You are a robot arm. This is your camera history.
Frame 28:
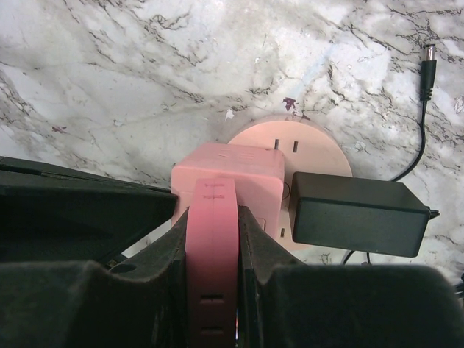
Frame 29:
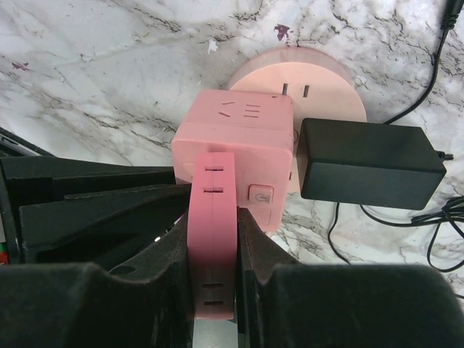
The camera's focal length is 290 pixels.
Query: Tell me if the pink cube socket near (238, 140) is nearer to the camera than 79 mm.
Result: no
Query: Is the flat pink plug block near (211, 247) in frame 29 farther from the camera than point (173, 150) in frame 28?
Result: no
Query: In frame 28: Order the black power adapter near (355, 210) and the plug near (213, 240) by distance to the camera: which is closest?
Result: the plug
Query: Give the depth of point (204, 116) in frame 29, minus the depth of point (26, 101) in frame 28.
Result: -97 mm
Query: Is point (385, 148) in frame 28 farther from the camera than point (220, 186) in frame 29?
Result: yes
